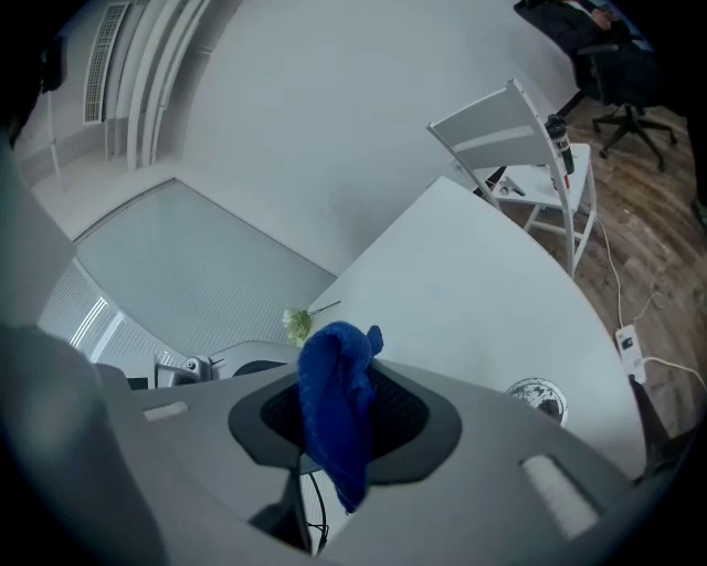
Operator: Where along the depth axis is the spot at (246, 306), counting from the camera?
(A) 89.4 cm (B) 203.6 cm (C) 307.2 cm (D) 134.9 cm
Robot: (A) 89.4 cm
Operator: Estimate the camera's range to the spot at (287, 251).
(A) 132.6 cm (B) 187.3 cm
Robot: (A) 132.6 cm
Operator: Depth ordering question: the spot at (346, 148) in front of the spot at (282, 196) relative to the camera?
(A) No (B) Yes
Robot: (B) Yes
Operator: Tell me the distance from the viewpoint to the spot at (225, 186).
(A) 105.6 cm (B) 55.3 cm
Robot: (A) 105.6 cm
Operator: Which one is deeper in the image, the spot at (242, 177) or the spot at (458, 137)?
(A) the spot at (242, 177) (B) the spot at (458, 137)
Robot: (A) the spot at (242, 177)
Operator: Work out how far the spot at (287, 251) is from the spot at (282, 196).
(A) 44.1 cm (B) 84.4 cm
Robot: (A) 44.1 cm
